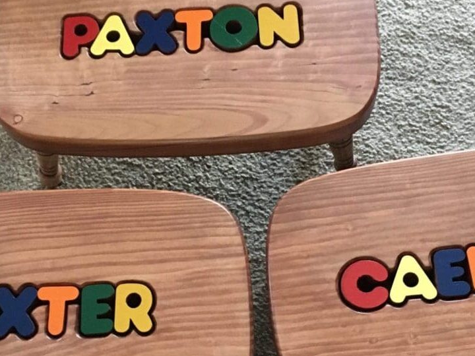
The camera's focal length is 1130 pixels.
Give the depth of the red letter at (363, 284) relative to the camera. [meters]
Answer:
The distance between the lens and the red letter at (363, 284) is 1.074 m.
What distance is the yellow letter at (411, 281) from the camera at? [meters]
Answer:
From where the picture was taken, the yellow letter at (411, 281) is about 1.071 m away.
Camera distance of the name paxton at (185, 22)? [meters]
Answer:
The name paxton at (185, 22) sits 1.195 m from the camera.
